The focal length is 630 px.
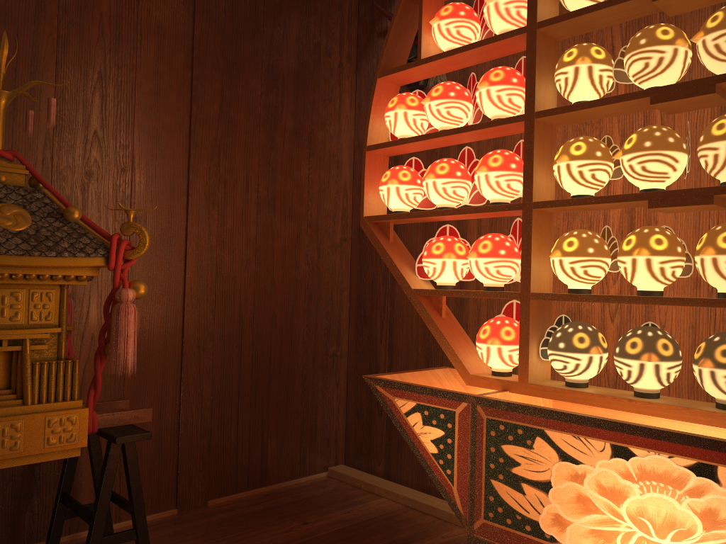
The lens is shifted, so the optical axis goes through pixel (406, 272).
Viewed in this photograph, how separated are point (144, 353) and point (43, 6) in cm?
119

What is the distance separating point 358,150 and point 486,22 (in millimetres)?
1354

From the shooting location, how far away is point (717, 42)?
48.6 inches

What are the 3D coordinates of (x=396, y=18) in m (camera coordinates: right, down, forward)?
(-0.03, -0.76, 1.88)

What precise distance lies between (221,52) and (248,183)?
52cm

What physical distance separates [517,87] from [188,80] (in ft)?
4.50

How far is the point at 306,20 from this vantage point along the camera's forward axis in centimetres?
276

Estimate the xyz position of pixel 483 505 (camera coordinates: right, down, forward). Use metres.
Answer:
(0.18, 0.54, 1.44)

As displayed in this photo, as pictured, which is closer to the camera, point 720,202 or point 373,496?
point 720,202

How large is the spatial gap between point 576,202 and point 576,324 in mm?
283

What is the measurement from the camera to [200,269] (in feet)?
7.86

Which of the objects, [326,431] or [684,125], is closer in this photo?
[684,125]

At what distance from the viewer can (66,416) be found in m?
1.61

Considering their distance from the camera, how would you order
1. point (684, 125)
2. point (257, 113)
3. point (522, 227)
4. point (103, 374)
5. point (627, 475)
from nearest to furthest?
point (627, 475) → point (522, 227) → point (684, 125) → point (103, 374) → point (257, 113)

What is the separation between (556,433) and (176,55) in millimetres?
1930

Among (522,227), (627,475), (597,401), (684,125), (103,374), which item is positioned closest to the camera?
(627,475)

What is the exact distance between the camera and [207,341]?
2.42 m

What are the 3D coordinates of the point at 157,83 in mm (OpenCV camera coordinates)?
(-908, -686, 2283)

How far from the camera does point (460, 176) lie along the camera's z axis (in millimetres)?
1727

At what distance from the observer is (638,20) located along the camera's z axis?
2003 millimetres

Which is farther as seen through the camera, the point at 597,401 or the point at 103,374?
the point at 103,374

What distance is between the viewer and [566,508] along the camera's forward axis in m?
1.29

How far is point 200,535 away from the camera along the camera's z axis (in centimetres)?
214
